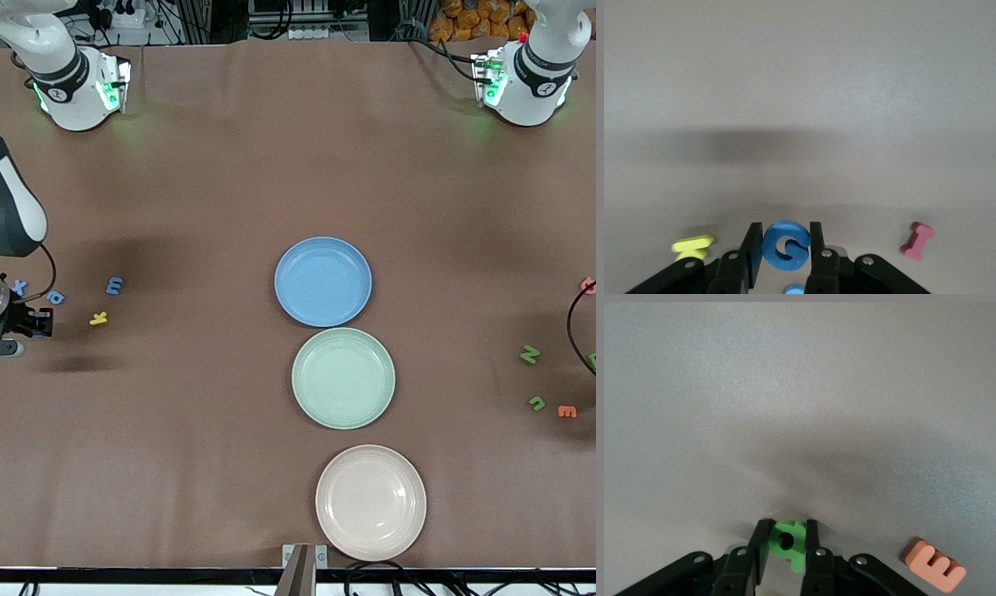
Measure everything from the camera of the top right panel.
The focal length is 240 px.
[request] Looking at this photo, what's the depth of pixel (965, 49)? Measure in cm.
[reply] about 18.9 cm
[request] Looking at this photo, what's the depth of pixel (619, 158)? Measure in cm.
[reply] about 20.5 cm
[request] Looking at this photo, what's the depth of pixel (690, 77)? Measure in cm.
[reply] about 19.6 cm
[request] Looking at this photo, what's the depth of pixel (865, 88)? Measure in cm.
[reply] about 19.4 cm
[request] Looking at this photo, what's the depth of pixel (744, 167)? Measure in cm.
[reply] about 20.4 cm
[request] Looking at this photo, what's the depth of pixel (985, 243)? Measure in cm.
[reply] about 20.7 cm
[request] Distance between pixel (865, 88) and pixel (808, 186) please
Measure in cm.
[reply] about 9.5 cm
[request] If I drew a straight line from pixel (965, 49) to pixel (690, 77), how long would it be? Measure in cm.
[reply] about 22.6 cm
